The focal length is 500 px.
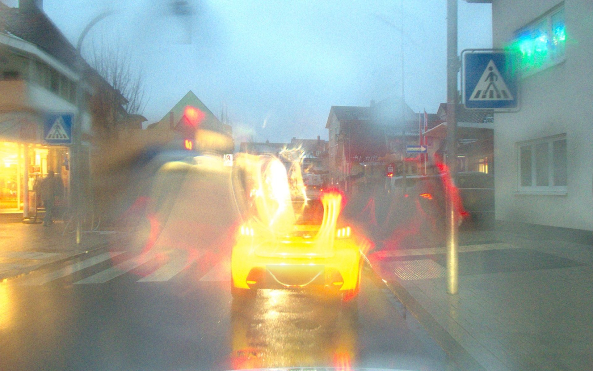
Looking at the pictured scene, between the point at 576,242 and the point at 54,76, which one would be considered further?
the point at 54,76

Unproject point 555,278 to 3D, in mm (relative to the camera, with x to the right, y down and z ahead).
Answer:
(3688, 1326, 7245)

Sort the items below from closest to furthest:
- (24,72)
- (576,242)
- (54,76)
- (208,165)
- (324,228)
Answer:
1. (324,228)
2. (576,242)
3. (24,72)
4. (54,76)
5. (208,165)

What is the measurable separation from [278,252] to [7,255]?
25.8ft

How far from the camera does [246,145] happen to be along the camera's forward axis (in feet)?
185

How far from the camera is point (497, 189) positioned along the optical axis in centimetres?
1392

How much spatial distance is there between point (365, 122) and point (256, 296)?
60.0 meters

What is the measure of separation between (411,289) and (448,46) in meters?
3.29

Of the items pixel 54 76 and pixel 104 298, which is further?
pixel 54 76

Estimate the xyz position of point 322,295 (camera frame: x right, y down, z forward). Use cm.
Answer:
(26, 128, 593)

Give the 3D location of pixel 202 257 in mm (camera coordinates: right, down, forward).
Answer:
(-2126, 1522, 10703)

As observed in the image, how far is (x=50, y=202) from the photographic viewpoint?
56.6 feet

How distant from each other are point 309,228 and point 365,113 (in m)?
73.4

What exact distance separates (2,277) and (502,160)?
477 inches

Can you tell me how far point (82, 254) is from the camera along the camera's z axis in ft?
37.3

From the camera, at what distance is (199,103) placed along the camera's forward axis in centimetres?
6966

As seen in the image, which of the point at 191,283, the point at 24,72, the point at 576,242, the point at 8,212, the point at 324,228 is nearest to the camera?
the point at 324,228

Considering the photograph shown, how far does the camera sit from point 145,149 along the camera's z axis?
1374 inches

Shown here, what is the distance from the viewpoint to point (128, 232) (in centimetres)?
1613

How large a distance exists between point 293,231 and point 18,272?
6.14m

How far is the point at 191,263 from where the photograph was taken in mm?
9688

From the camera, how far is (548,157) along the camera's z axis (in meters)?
12.0

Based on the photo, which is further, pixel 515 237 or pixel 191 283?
pixel 515 237
